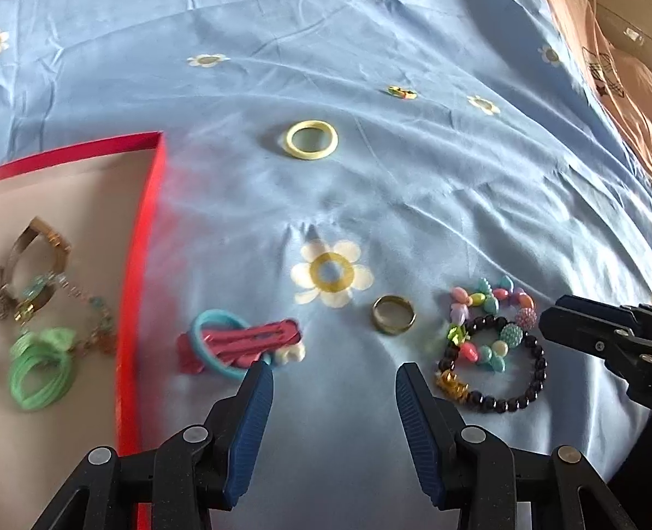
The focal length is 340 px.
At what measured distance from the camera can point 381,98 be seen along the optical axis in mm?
300

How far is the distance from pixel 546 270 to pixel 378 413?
159 millimetres

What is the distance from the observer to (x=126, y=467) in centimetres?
6.4

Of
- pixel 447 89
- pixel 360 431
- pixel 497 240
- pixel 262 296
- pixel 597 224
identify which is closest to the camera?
pixel 360 431

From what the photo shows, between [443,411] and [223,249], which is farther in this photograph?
[223,249]

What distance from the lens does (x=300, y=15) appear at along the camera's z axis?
0.372 m

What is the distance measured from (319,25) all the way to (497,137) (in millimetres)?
282

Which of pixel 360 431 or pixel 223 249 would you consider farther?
pixel 223 249

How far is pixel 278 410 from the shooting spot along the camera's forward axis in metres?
0.138

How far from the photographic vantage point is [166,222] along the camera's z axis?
19.9cm

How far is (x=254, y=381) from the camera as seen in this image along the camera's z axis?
10.1cm

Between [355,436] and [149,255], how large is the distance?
0.152 m

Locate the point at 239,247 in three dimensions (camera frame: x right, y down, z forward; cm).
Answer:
(-5.0, -1.1, 19.3)

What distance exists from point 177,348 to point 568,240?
0.285 m

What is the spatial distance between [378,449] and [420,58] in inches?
19.08

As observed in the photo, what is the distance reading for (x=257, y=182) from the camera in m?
0.225

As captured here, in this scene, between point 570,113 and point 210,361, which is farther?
point 570,113

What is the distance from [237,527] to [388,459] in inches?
2.81

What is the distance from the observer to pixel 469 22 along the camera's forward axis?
1.484 ft

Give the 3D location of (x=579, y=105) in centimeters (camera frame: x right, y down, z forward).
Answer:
(44.7, -29.6, 42.5)

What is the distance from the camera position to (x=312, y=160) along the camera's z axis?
0.796 feet

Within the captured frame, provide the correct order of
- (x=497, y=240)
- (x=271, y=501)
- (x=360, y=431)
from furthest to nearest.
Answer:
(x=497, y=240) > (x=360, y=431) > (x=271, y=501)

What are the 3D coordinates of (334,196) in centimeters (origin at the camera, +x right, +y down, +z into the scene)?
(0.6, -4.7, 22.6)
